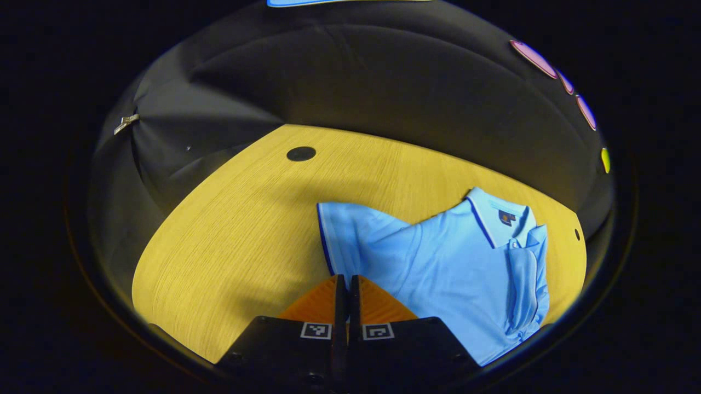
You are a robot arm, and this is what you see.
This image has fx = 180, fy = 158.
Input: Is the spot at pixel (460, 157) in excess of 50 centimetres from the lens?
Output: nope
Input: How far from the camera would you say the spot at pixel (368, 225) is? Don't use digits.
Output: nineteen centimetres
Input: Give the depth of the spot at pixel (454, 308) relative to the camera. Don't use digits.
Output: thirteen centimetres
